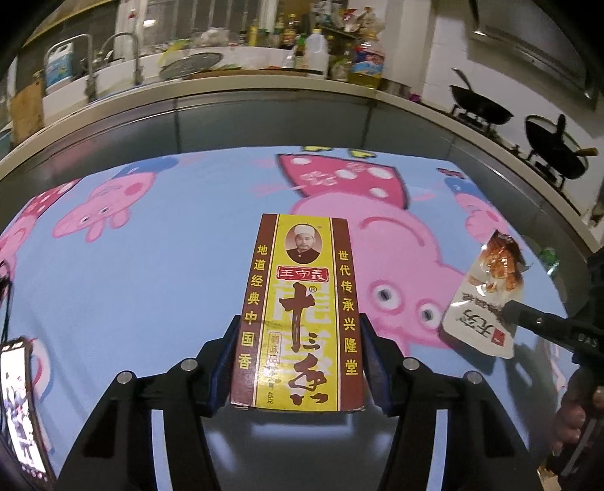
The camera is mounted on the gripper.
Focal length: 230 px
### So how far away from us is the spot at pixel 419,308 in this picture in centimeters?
17.9

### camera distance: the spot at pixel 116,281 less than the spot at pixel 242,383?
no

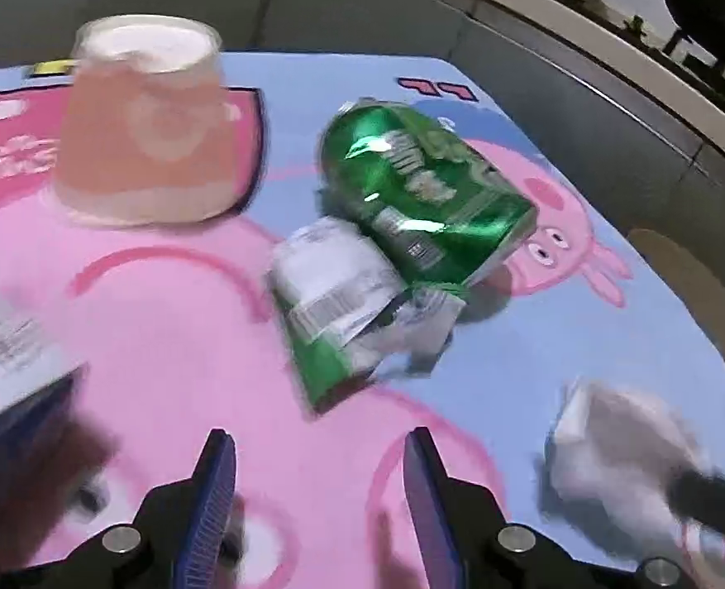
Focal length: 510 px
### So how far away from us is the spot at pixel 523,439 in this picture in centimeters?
20.4

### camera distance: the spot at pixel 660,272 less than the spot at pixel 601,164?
yes

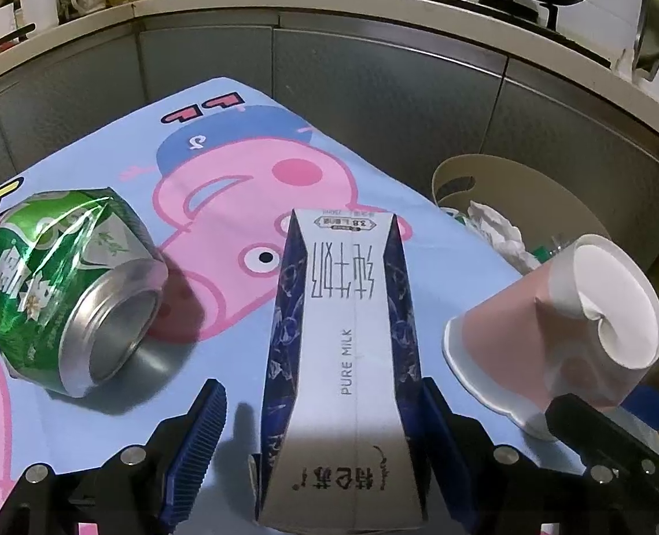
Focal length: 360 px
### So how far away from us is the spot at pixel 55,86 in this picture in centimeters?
48.4

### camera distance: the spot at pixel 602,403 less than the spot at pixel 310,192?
yes

